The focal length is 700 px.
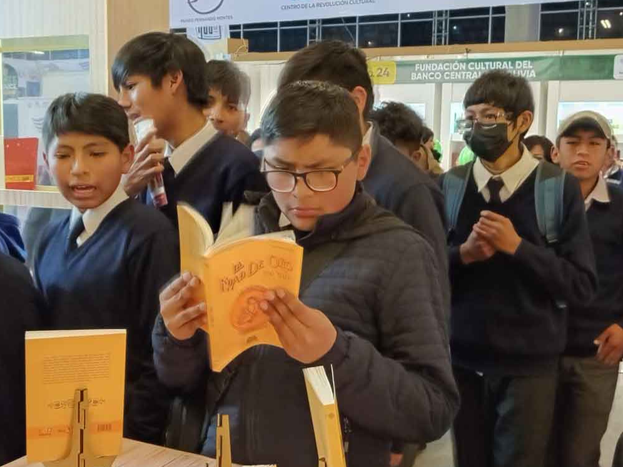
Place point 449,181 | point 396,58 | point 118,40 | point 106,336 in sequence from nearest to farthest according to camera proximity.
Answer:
point 106,336 → point 118,40 → point 449,181 → point 396,58

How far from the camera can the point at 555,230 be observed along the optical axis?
7.69 feet

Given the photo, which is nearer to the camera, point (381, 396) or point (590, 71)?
point (381, 396)

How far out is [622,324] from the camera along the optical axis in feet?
8.82

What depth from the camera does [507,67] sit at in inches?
181

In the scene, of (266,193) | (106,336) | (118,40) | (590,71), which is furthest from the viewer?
(590,71)

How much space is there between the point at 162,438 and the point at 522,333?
1.32 metres

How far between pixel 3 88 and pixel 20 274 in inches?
48.2

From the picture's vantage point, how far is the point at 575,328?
2717 mm

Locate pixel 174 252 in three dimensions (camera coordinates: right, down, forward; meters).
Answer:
(-0.31, 0.04, 1.59)

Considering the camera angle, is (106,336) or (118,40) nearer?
(106,336)

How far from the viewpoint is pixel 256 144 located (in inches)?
111

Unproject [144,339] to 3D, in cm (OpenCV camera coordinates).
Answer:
(-38, 24, 157)

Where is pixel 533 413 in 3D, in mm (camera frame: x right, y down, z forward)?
(751, 610, 2354)

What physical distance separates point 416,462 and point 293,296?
9.85 feet

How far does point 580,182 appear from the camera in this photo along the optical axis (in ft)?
9.25

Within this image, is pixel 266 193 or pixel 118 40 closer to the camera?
pixel 266 193

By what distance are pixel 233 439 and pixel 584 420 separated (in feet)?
6.20

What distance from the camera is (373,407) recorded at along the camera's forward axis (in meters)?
1.16

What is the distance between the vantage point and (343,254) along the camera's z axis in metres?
1.30

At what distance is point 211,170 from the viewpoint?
1912 millimetres

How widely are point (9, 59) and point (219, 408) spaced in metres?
1.70

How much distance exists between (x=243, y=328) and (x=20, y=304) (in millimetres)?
697
